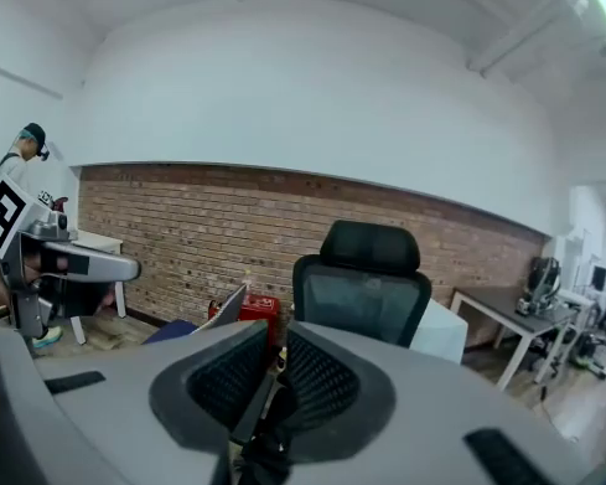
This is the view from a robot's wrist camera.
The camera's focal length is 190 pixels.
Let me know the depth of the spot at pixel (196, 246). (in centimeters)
122.8 cm.
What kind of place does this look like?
It looks like an indoor workspace or lab with a wooden-looking floor.
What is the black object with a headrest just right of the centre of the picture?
It is an office chair with a mesh back.
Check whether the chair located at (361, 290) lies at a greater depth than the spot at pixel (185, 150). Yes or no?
No.
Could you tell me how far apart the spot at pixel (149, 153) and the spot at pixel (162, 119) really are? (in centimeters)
26.3 cm.
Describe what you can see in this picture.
A wide-angle view shows a room with a wall that is brick below and white above, with a dark mesh office chair in front of it. A table with equipment stands on the right, and a person in a dark cap is at the far left near another gripper-like device. The camera's own gripper, with dark textured fingers, fills the bottom of the view.
